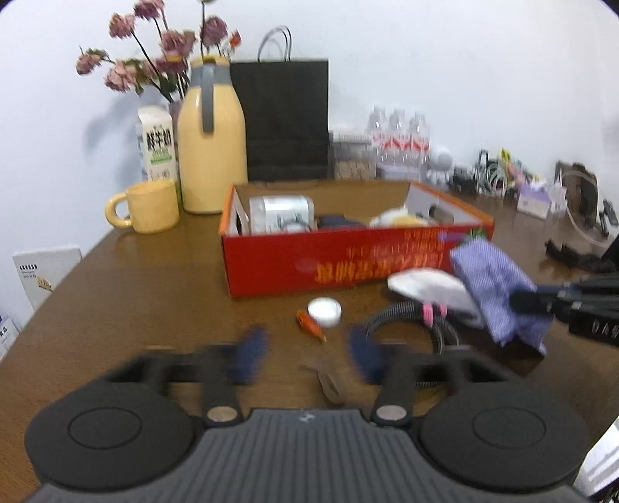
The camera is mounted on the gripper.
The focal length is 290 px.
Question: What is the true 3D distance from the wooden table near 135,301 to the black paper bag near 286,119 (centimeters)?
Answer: I'd say 51.5 centimetres.

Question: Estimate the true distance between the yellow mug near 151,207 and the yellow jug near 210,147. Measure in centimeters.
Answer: About 15.2 centimetres, straight-line.

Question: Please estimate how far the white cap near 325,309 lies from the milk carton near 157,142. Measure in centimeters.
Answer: Roughly 52.5 centimetres.

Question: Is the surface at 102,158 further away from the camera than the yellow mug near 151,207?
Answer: Yes.

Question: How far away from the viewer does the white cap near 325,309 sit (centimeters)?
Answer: It's roughly 26.1 centimetres from the lens.

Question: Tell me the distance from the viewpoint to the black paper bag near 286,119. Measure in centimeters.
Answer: It's about 60.9 centimetres away.

